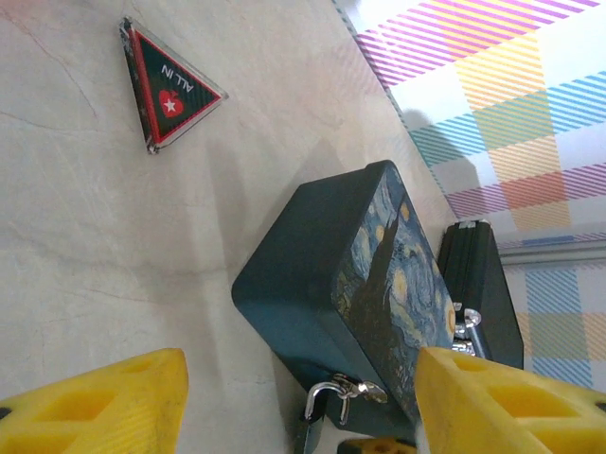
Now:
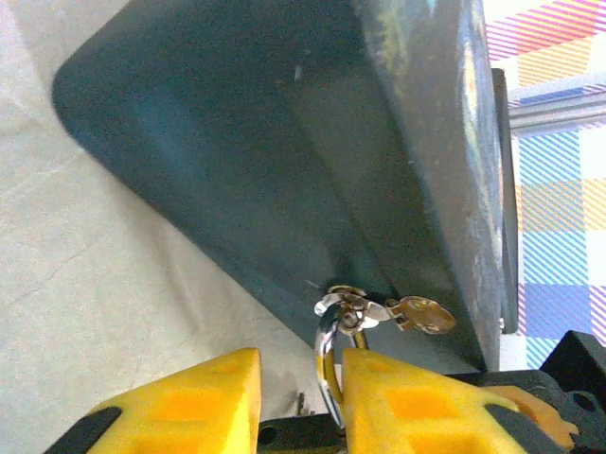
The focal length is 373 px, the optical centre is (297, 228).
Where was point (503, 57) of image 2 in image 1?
[499, 209]
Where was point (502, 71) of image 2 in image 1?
[488, 224]
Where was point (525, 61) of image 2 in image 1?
[518, 213]
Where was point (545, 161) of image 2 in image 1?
[549, 293]
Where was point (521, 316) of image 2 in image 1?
hidden
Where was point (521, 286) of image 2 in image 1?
hidden
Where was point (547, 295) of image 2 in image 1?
hidden
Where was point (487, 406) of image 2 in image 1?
on the gripper
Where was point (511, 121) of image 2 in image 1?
[517, 257]
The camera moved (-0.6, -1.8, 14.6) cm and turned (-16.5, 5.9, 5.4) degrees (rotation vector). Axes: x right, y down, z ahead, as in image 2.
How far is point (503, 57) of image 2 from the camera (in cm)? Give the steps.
In image 1: (499, 209)
Lens distortion: small
Corrected for the turn = (499, 209) rotated by (16.5, -5.9, -5.4) degrees = (455, 82)
Disparity in x = 455 − 503 = -48 px
Pixels from centre = 455 − 297 = 158 px
Depth = (focal length × move right − pixels from centre × move ahead) ÷ disparity = (373 × (-0.6) − 158 × 14.6) ÷ (-48) = (-223.8 − 2306.8) ÷ (-48) = -2530.6 ÷ (-48) = 52.7 cm
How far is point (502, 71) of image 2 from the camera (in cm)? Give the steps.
In image 1: (488, 224)
Lens distortion: small
Corrected for the turn = (488, 224) rotated by (16.5, -5.9, -5.4) degrees = (444, 99)
Disparity in x = 444 − 502 = -58 px
Pixels from centre = 444 − 297 = 147 px
Depth = (focal length × move right − pixels from centre × move ahead) ÷ disparity = (373 × (-0.6) − 147 × 14.6) ÷ (-58) = (-223.8 − 2146.2) ÷ (-58) = -2370 ÷ (-58) = 40.9 cm
